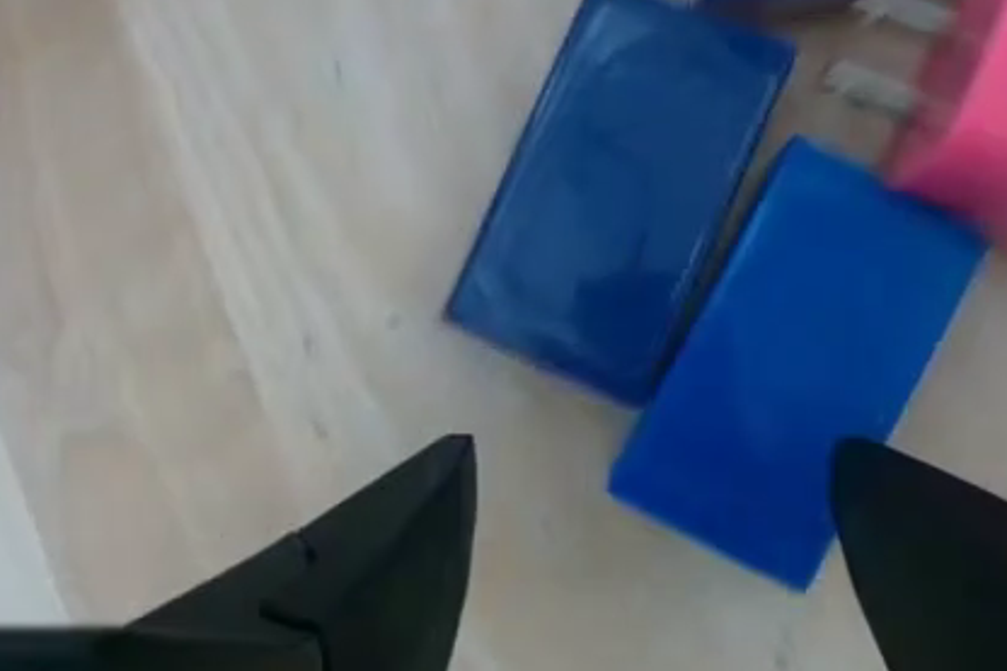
Teleop here, how wide is the small blue block @ (797, 369) so I can set the jaws? 0.033 metres
Before I go further, how long is the small blue block @ (797, 369)? 0.058 metres
Tell me the distance from the camera to the small blue block @ (797, 369). 0.116 metres
